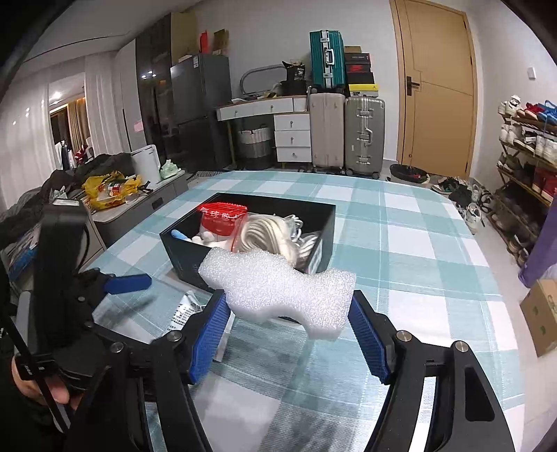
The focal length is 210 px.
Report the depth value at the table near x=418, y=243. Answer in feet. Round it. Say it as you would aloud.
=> One foot
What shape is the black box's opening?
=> Rectangular
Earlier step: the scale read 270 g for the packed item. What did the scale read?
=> 270 g
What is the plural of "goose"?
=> Geese
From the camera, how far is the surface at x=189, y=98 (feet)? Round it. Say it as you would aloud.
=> Six feet
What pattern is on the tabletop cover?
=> Checked, in pale blue and white
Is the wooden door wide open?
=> No, it's closed.
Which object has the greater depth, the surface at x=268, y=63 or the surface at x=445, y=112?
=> The surface at x=268, y=63
